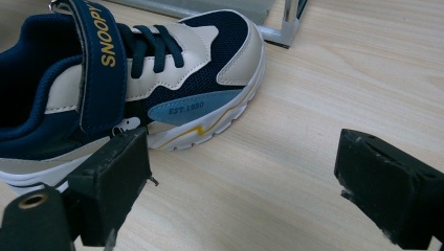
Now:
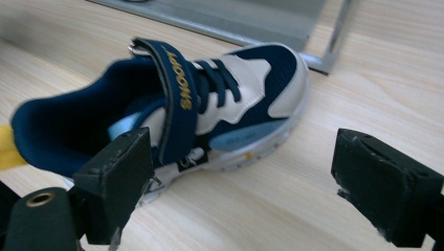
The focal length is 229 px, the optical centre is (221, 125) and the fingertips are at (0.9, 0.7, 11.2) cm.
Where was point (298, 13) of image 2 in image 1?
out of view
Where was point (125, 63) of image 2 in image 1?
[40, 19]
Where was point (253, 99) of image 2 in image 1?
[198, 65]
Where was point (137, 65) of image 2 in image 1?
[55, 21]
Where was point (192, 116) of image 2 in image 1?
[118, 75]
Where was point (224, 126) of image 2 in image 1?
[163, 92]
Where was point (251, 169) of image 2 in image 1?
[206, 147]
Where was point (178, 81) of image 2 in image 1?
[100, 35]
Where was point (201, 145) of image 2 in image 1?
[138, 115]
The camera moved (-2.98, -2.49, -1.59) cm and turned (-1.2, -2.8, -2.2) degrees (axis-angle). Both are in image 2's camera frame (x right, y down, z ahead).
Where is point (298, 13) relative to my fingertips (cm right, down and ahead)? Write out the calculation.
Match in image 1: out of view, so can't triangulate
Depth ≈ 26.0 cm
Right of the camera ≈ 8.9 cm
Down from the camera ≈ -12.9 cm
Offset = (right, down, depth) - fingertips = (8.9, -12.9, 26.0) - (0.9, 0.7, 11.2) = (8.0, -13.6, 14.8) cm
Between the fingers? no
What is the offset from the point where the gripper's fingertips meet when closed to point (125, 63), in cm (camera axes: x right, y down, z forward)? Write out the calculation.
Match in image 1: (40, 19)
Lens distortion: small
With the camera's turn undone = (40, 19) rotated by (1.2, 2.8, 2.2) degrees = (60, 11)
Shift in x = 60 - 125 = -65 px
Pixels from centre = 60 - 221 = -161 px
Depth = (focal length × move right - pixels from centre × move ahead) / shift = (229 × (-2.98) - (-161) × (-1.59)) / (-65) = (-682.42 - 255.99) / (-65) = -938.41 / (-65) = 14.4 cm
Right of the camera = (x - centre x) × depth / focal length = (125 - 221) × 14.4 / 229 = -6.0 cm
Down from the camera = (y - centre y) × depth / focal length = (63 - 125) × 14.4 / 229 = -3.9 cm
Offset = (right, down, depth) - fingertips = (-6.0, -3.9, 14.4) - (0.9, 0.7, 11.2) = (-6.9, -4.6, 3.2) cm
Between the fingers? no
